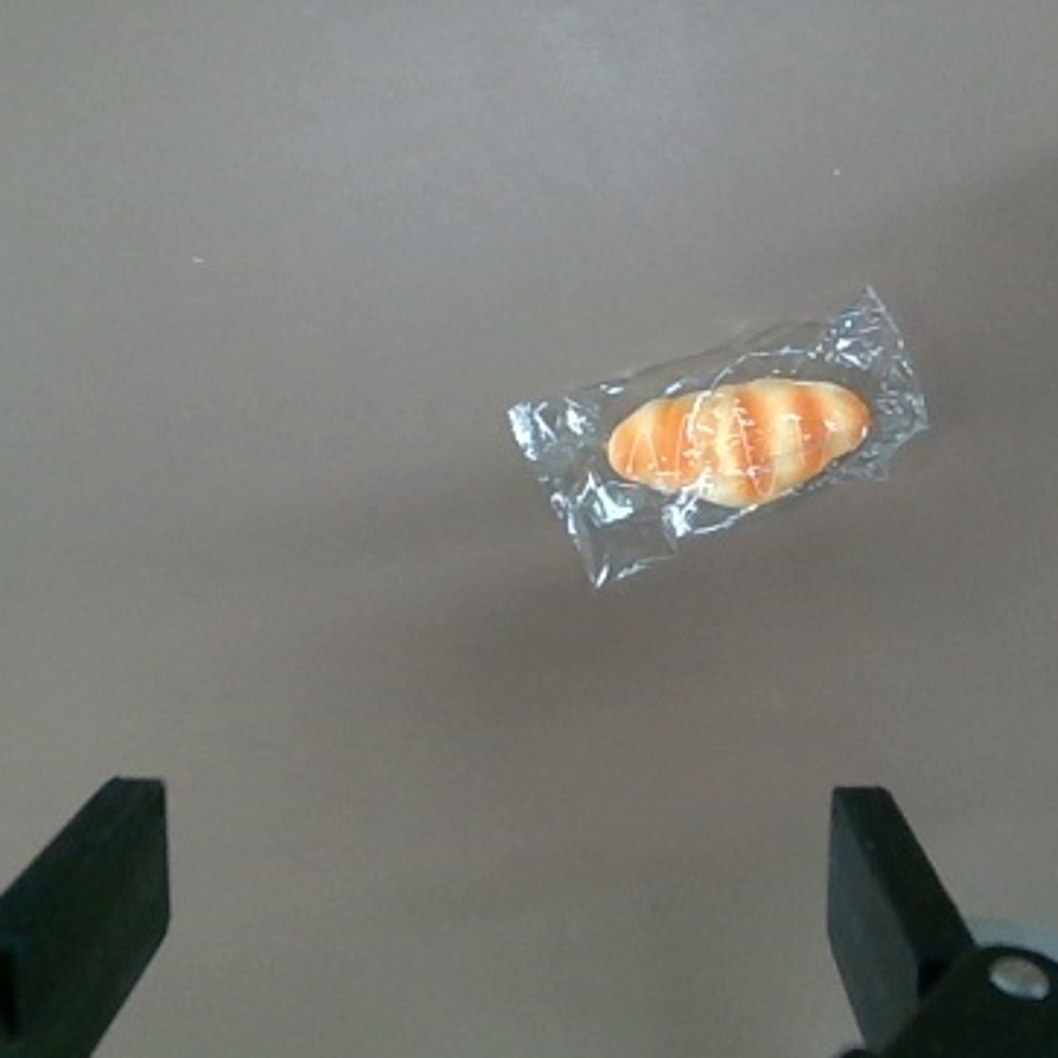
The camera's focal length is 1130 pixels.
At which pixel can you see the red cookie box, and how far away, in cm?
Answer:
Red cookie box not found.
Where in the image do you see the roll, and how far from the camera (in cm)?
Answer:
738,432, 58 centimetres
